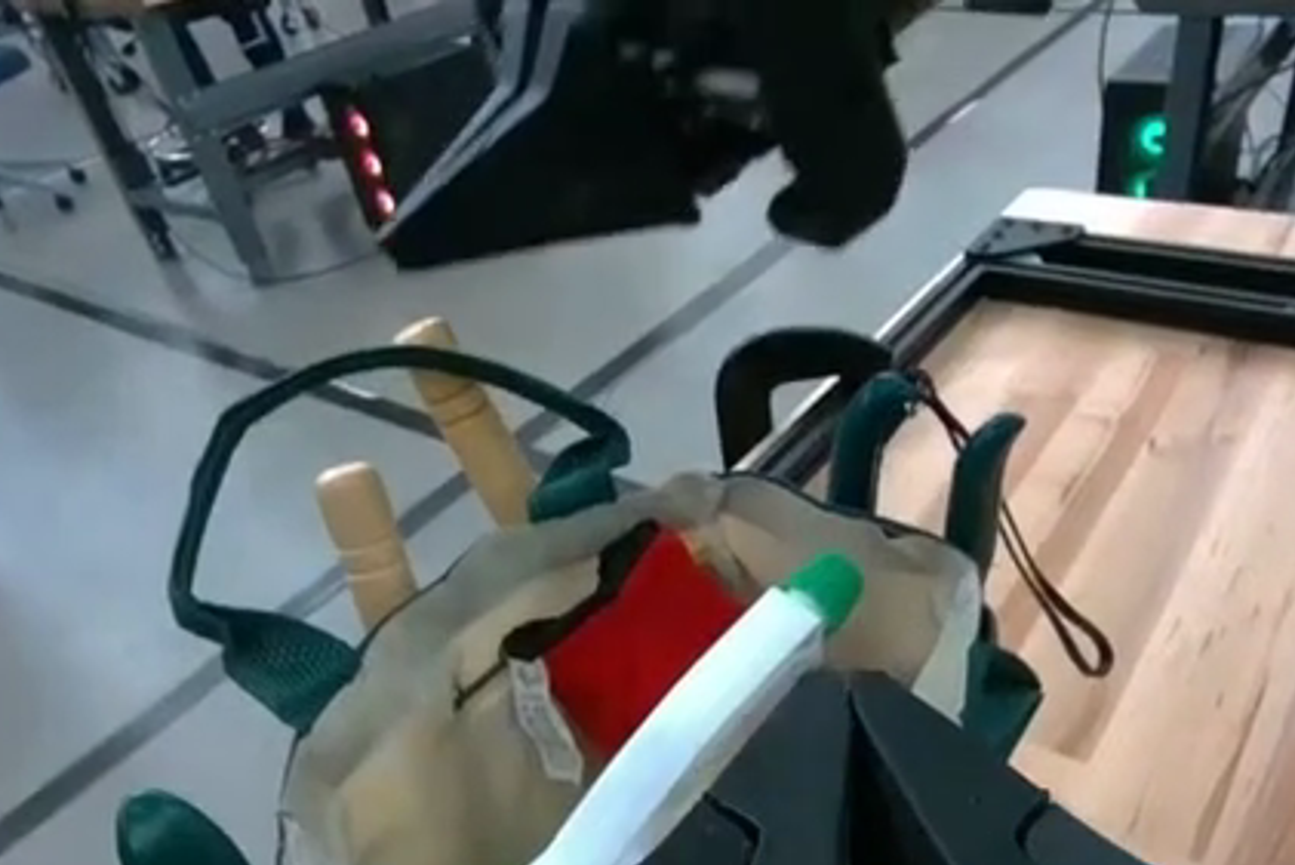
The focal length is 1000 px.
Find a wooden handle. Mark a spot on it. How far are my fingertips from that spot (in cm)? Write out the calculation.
Where the fingertips would meet: at (840, 737), depth: about 11.0 cm
Wooden handle: at (355, 506), depth: about 25.2 cm
Forward = object depth - fingertip depth = 25.2 - 11.0 = 14.2 cm
Right of the fingertips: about -11.0 cm
Down from the fingertips: about -3.3 cm
Straight-line distance = sqrt(forward^2 + right^2 + down^2) = sqrt(14.2^2 + (-11.0)^2 + (-3.3)^2) = 18.3 cm
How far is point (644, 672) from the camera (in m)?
0.268
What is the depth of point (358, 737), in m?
0.229
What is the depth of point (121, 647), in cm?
183.4
